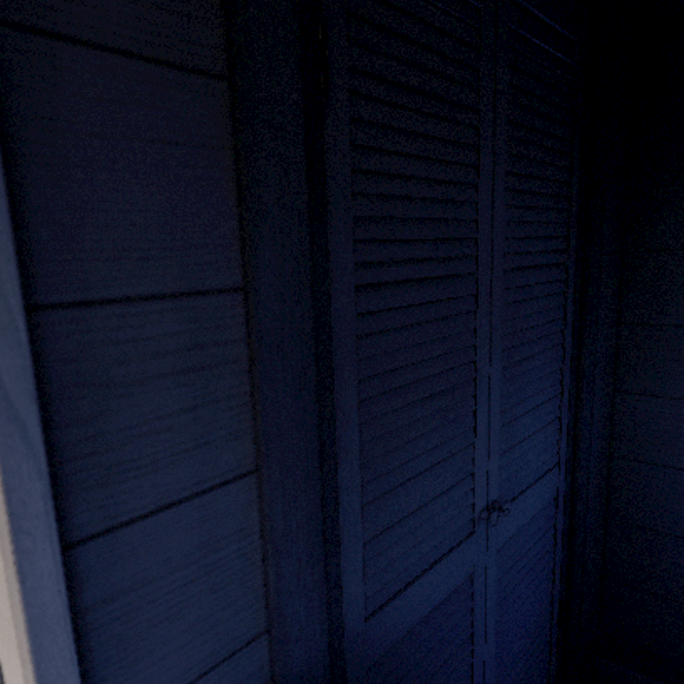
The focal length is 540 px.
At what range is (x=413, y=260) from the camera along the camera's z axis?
0.88m

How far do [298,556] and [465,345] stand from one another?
53 cm

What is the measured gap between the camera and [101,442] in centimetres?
48

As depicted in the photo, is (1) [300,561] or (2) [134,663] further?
(1) [300,561]

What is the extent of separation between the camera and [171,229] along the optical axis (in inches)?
20.8

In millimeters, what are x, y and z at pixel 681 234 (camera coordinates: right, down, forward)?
(963, -302, 1662)

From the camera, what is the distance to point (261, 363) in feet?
2.01

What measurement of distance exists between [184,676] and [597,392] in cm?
149

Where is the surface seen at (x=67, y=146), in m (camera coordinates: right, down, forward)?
(-0.24, -0.17, 0.45)

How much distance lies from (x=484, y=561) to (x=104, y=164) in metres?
1.08

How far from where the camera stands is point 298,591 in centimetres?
69

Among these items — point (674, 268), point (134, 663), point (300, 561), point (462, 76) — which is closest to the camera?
point (134, 663)

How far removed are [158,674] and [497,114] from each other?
105cm

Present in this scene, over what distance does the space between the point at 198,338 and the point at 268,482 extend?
0.20 metres

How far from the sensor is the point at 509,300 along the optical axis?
1174 mm

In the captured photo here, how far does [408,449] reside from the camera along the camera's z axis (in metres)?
0.92

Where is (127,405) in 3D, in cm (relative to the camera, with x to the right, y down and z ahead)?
(-21, 6, 50)

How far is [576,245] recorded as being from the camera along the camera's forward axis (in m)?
1.45

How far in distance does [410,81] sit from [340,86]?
0.17m

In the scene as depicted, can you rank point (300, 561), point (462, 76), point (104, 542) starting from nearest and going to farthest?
point (104, 542)
point (300, 561)
point (462, 76)

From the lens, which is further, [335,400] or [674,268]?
[674,268]

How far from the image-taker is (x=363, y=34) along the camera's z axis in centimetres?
75

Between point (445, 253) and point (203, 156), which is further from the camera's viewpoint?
point (445, 253)
